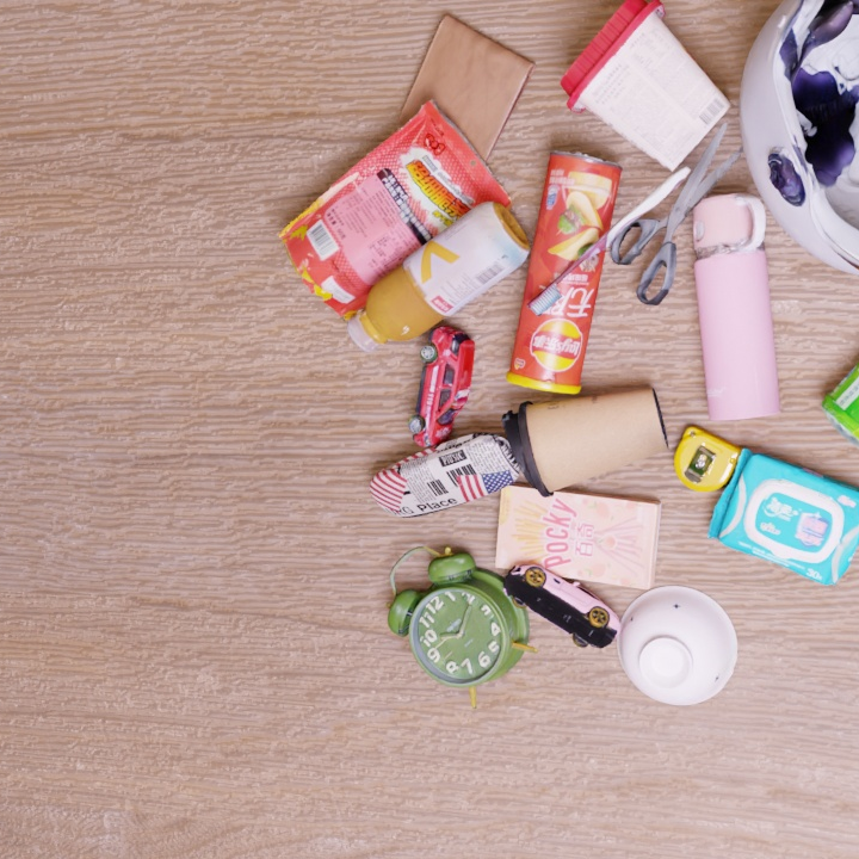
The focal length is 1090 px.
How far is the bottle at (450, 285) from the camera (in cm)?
103.1
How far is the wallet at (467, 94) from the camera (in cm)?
105.0
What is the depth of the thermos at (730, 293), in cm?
97.4
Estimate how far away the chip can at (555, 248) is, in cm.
101.6
